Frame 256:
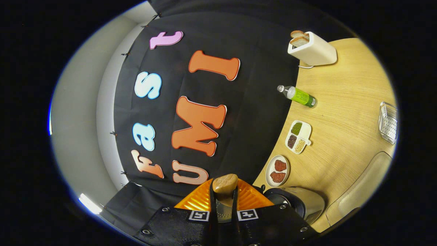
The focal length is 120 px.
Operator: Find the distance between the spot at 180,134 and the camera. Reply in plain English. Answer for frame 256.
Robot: Close to 75.7 cm.
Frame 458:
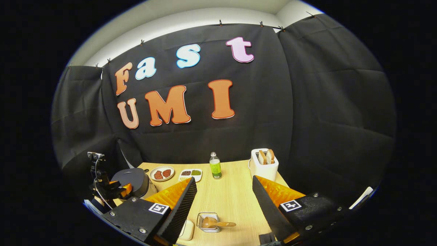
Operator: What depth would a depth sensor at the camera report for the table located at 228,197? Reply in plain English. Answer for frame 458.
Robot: It's roughly 49.1 cm from the lens.
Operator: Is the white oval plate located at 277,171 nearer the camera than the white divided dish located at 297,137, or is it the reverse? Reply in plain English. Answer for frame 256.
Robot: It's the white divided dish.
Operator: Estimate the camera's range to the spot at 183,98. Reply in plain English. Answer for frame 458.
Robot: Estimated at 83.3 cm.
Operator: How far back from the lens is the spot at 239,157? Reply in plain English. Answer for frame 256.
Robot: 80.4 cm, roughly.
